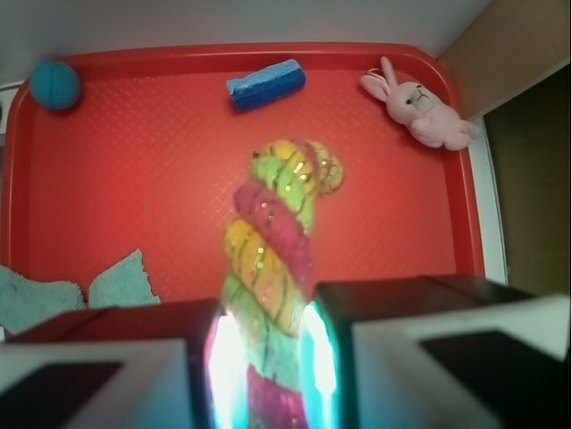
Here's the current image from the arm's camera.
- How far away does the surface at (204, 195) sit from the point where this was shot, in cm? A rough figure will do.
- 27 cm.
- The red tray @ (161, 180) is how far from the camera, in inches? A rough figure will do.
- 11 in.
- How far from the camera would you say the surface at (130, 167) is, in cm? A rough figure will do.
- 27 cm.
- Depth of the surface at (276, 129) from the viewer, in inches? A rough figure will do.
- 11 in.
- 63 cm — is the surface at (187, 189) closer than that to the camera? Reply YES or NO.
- YES.
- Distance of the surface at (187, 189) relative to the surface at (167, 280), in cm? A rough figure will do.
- 8 cm.
